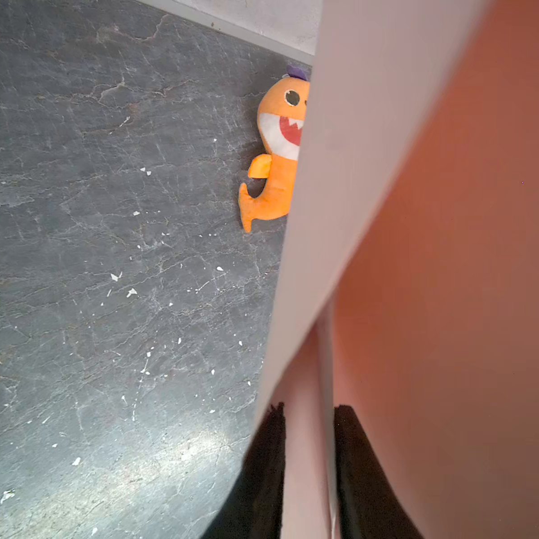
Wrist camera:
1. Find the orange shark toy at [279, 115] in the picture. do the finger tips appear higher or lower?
The finger tips are lower in the picture.
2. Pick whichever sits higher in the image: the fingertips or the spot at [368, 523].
In the image, the fingertips appear higher than the spot at [368, 523].
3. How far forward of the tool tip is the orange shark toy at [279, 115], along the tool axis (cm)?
Depth-wise, along the approach, the orange shark toy at [279, 115] lies in front of the fingers by 40.9 centimetres.
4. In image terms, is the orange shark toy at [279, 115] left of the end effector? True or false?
True.
